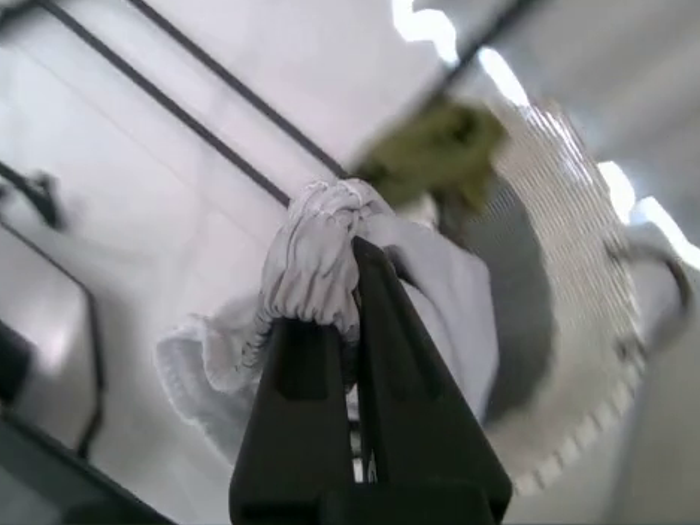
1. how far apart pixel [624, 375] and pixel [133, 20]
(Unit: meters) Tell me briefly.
From pixel [624, 375] to pixel [133, 20] it is 1.085 m.
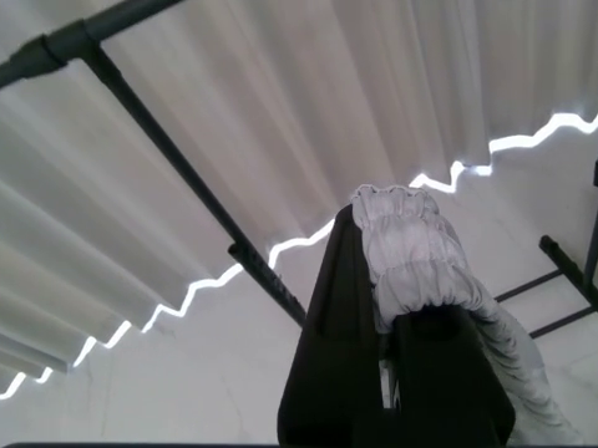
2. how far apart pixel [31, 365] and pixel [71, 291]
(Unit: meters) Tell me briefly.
From pixel [31, 365] to pixel [71, 291] it is 0.446 m.
